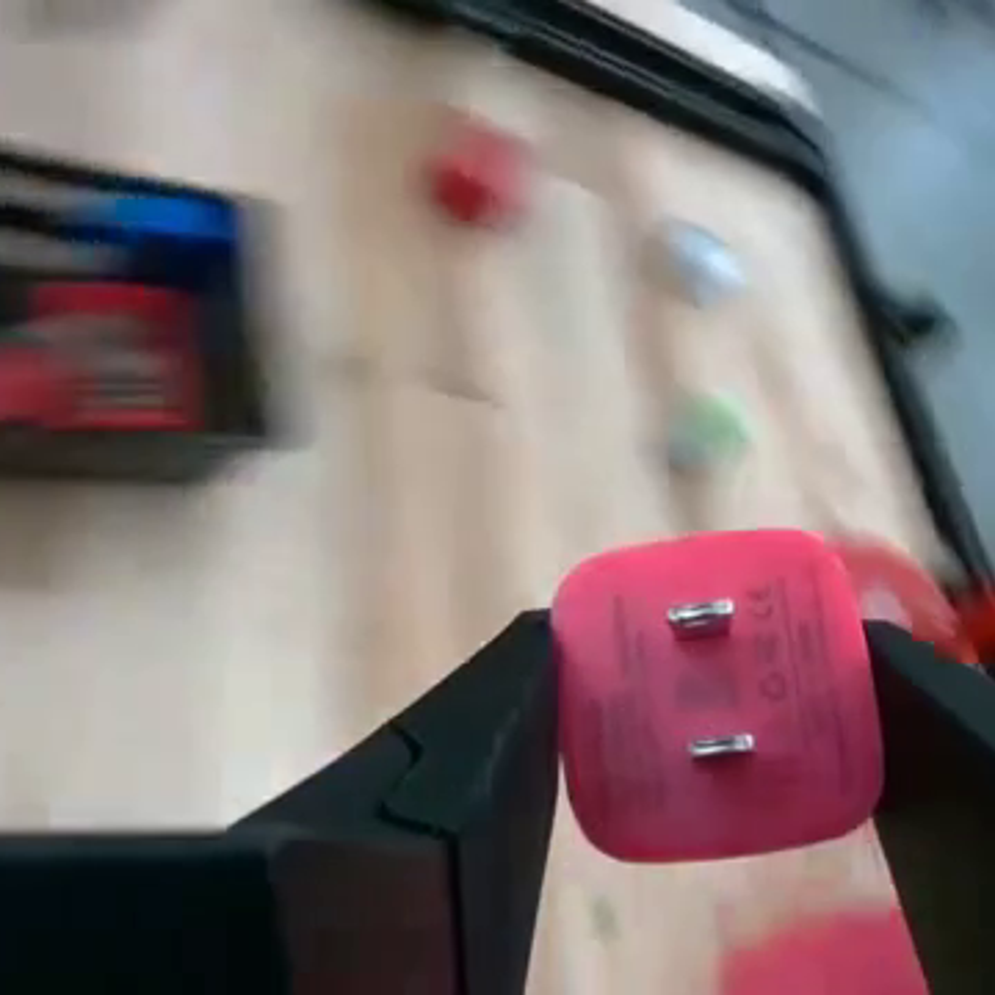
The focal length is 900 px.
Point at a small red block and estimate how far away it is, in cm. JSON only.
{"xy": [769, 678], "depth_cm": 9.2}
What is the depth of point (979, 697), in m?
0.08
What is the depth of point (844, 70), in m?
3.55
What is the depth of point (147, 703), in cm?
28.9
